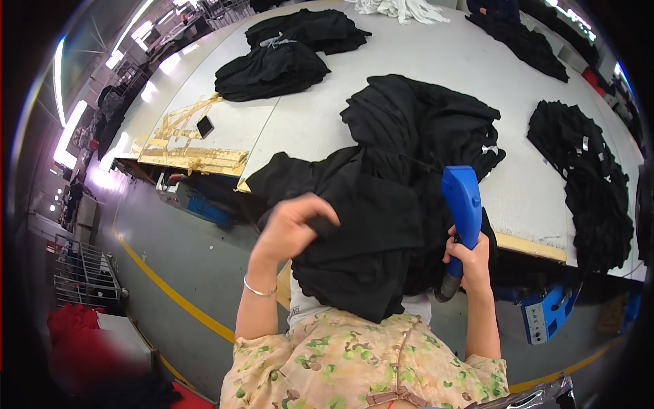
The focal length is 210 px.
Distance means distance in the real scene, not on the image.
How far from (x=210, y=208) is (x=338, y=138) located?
107.6 cm

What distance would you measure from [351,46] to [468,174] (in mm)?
912

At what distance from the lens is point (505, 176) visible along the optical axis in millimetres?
494

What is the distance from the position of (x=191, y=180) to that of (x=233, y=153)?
21.20 inches

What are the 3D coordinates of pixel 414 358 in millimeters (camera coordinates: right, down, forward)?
(111, 204, 225)

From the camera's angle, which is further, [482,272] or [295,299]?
[295,299]

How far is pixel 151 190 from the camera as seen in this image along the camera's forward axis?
191.9 centimetres

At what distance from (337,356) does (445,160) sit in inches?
16.36

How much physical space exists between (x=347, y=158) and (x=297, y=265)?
0.27 meters

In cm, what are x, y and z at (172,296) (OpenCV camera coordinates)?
(-172.3, 88.6, 157.2)

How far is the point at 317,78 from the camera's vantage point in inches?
28.69

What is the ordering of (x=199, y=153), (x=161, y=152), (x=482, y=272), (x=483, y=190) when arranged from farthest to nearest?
1. (x=161, y=152)
2. (x=199, y=153)
3. (x=483, y=190)
4. (x=482, y=272)

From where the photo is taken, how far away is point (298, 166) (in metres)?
0.60

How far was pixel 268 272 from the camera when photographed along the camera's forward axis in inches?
12.10

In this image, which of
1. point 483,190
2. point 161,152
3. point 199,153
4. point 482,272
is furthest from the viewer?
point 161,152

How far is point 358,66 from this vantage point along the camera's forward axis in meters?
0.75

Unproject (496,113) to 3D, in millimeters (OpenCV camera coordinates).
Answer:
(421, -258, 378)

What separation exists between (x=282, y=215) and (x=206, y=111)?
40.35 inches

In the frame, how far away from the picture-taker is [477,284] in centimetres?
26.5

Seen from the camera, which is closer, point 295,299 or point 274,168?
point 295,299

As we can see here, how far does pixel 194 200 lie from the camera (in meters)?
1.10

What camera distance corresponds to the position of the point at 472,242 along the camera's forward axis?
28.5 cm

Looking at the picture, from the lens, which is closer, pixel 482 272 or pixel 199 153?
pixel 482 272
